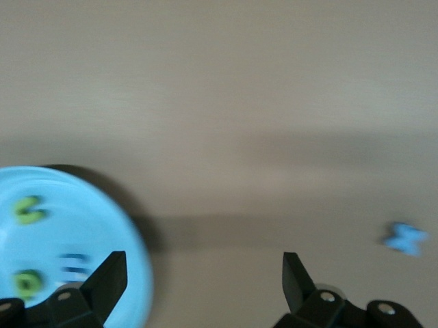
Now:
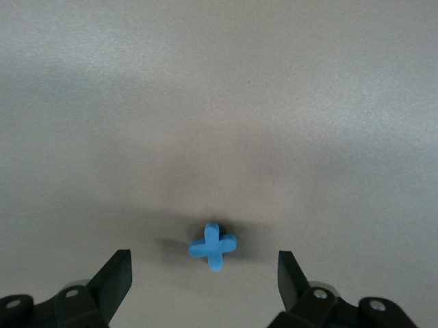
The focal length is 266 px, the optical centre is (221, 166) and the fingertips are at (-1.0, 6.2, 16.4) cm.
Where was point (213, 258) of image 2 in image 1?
[408, 247]
